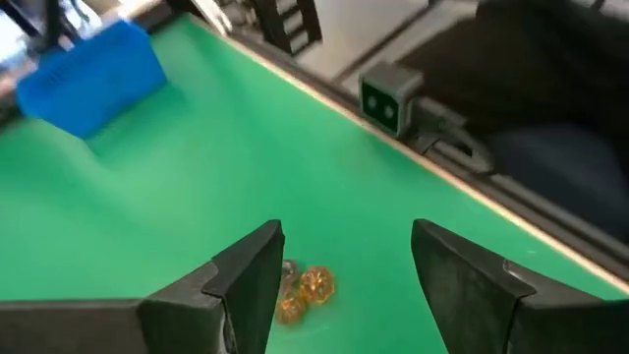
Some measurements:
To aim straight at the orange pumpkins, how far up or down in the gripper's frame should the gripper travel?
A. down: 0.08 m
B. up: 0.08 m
A
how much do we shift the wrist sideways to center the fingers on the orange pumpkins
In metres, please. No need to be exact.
Left: 0.02 m
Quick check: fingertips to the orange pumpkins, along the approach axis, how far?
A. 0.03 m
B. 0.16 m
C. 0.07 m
C
